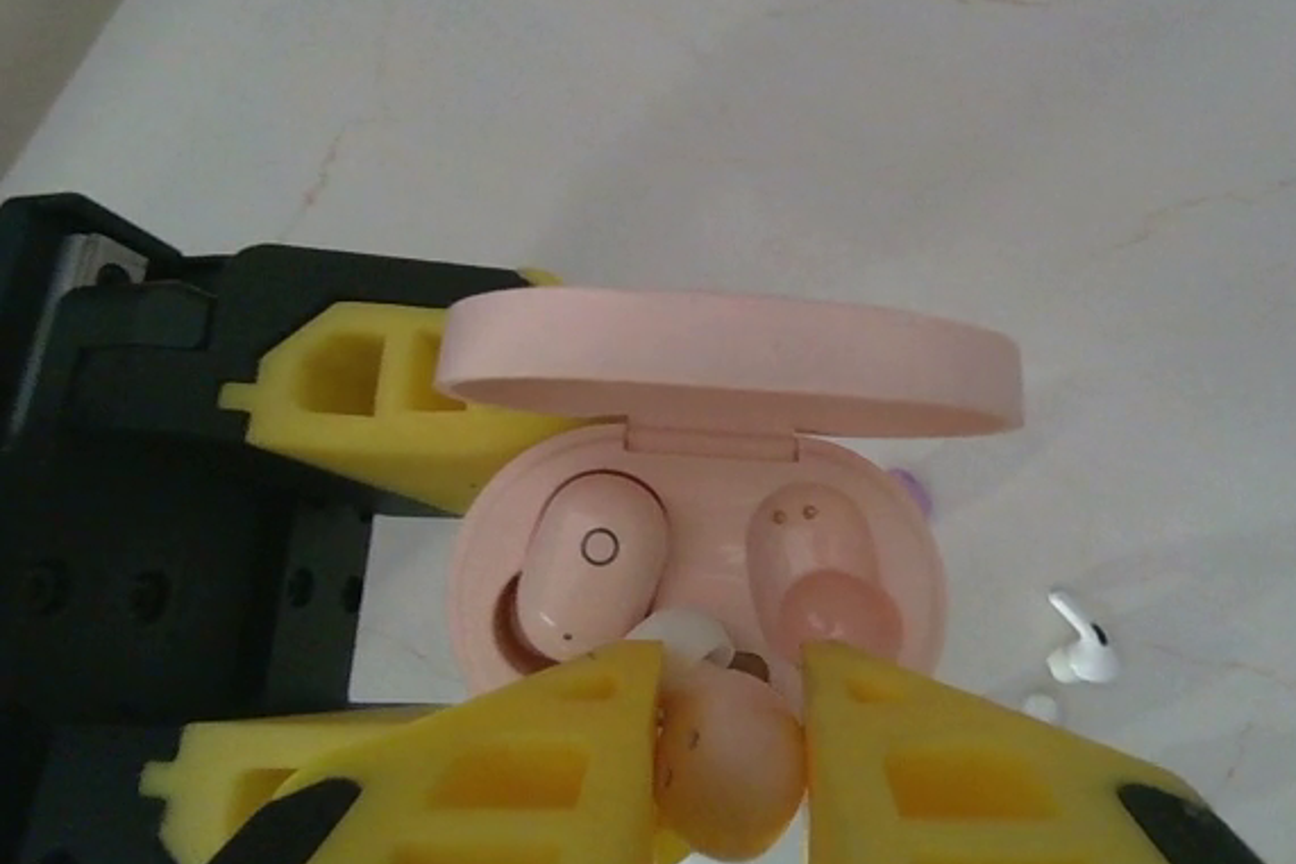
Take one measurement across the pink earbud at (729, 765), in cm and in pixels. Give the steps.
Physical span ≈ 1.7 cm
Edge pixels: (729, 672), (729, 860)
Apparent span = 860 − 672 = 188 px
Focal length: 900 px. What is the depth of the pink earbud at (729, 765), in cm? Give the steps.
Distance from the camera = focal length × physical span / apparent span = 900 × 1.7 / 188 = 8.1 cm
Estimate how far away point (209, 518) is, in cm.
12.8
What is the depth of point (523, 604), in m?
0.097
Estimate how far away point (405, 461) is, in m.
0.110
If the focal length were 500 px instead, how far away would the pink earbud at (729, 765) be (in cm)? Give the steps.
Distance from the camera = focal length × physical span / apparent span = 500 × 1.7 / 188 = 4.5 cm
